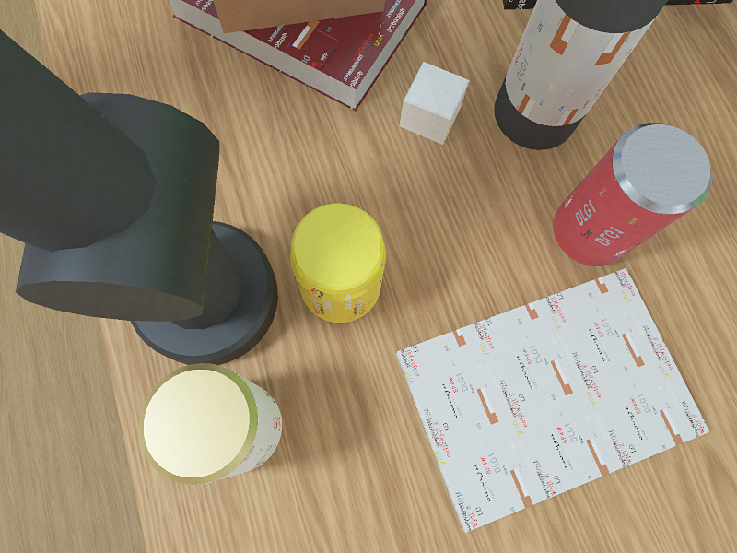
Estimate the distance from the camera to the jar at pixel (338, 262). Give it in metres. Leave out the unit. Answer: 0.364
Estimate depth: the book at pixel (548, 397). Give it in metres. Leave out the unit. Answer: 0.431
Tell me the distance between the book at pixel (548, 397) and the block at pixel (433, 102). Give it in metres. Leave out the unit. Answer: 0.253
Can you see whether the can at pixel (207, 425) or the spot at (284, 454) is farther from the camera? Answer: spot at (284, 454)
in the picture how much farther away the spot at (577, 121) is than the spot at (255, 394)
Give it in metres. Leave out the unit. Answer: 0.134
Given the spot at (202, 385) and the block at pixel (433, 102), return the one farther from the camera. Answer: block at pixel (433, 102)
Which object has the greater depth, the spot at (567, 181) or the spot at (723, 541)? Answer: spot at (567, 181)
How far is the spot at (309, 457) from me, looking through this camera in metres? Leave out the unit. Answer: 0.424
